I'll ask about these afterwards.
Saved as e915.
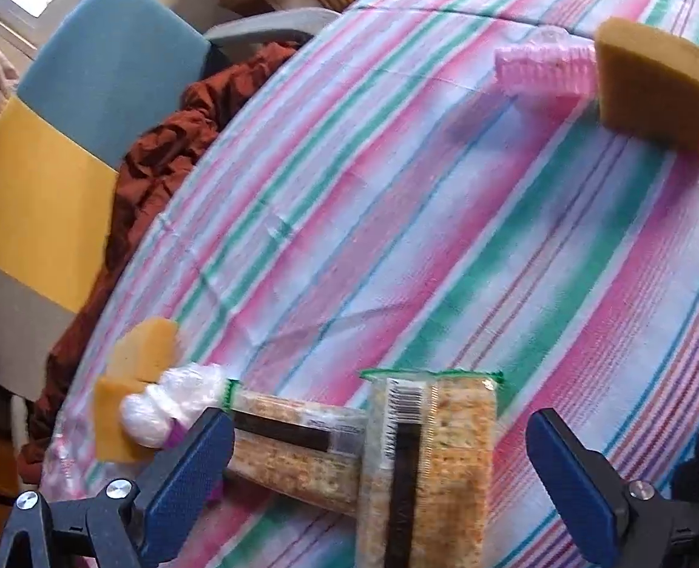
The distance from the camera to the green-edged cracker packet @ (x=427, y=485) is 12.4 centimeters.
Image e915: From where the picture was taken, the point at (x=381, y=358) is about 18.7 centimeters away.
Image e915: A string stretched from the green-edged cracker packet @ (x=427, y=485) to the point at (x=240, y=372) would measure 15.3 centimeters.
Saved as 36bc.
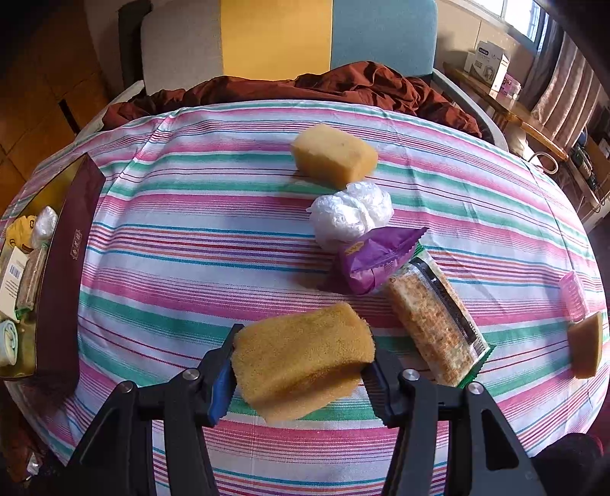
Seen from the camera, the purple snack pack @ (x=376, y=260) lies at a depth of 12.1 centimeters.
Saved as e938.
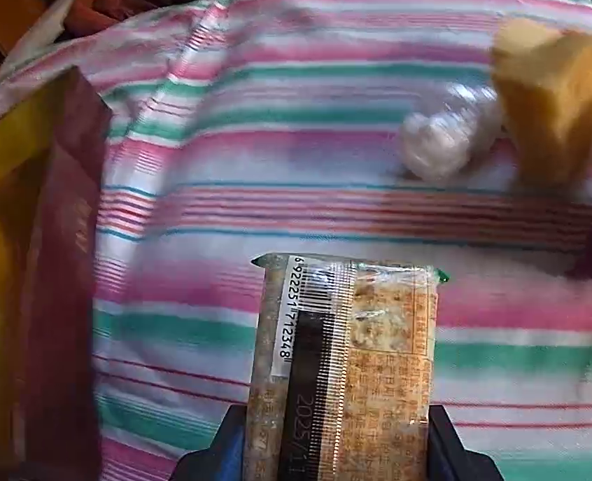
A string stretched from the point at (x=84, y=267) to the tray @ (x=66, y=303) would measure 3.2 centimeters.
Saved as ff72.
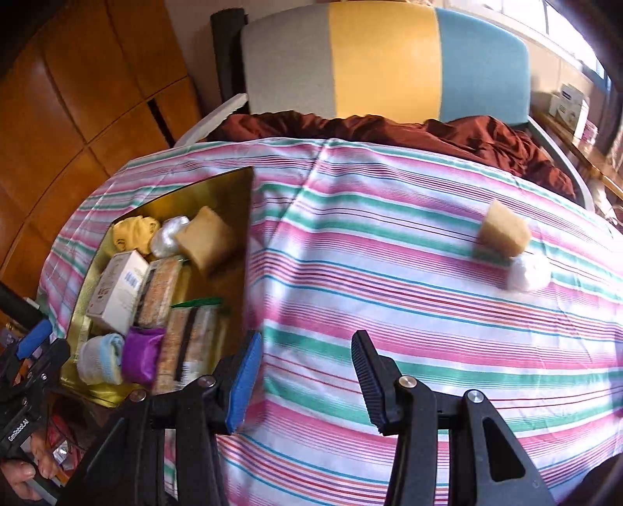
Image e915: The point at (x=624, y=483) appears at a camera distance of 5.9 centimeters.
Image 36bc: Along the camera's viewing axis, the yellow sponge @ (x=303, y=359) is 9.1 centimeters out.
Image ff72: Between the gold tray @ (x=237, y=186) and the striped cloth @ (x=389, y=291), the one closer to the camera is the striped cloth.
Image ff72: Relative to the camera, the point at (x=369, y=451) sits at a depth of 14.0 centimeters.
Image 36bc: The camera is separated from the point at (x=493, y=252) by 18.3 centimeters.
